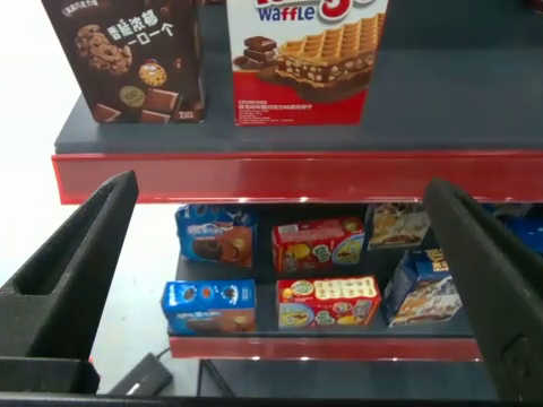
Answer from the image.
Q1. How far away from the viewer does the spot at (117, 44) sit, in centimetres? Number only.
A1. 23.2

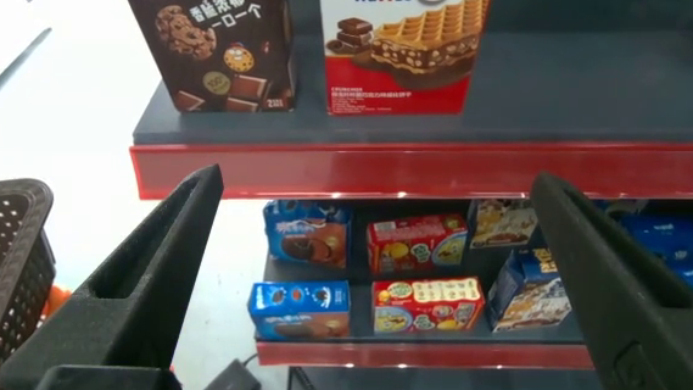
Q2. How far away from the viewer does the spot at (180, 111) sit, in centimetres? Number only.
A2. 28.9

